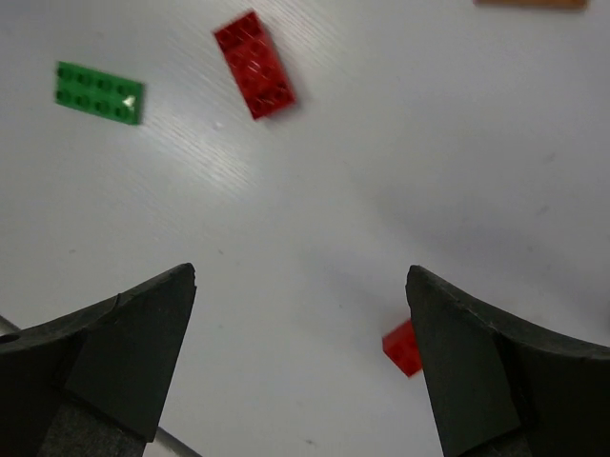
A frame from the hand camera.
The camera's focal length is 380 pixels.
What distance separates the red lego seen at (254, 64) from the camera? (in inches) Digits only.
9.6

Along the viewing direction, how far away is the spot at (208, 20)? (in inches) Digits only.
10.2

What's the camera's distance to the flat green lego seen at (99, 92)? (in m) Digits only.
0.275

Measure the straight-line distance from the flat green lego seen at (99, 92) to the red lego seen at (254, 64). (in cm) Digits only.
12.4

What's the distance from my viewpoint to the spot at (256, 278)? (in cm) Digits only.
30.6

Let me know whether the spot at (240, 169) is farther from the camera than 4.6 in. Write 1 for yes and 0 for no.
1

